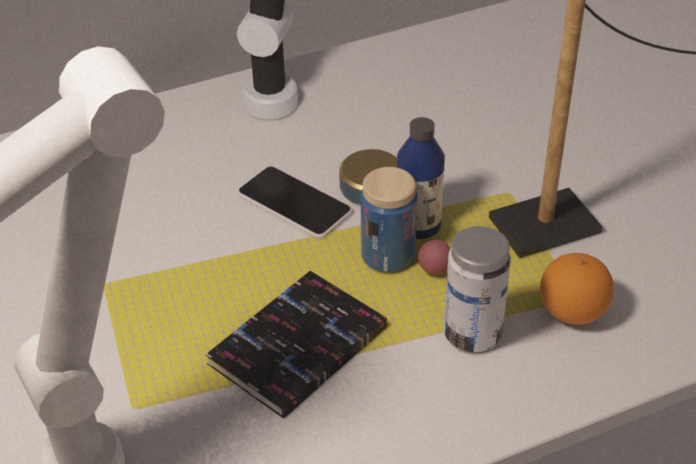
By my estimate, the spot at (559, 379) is 1.28 meters from the camera.
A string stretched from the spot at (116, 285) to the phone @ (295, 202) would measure 0.26 meters.
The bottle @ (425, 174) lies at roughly 1.38 meters from the camera.
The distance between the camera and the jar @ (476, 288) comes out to 1.23 meters.
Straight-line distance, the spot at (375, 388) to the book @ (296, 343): 0.11 meters.
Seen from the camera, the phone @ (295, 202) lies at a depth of 1.49 meters.
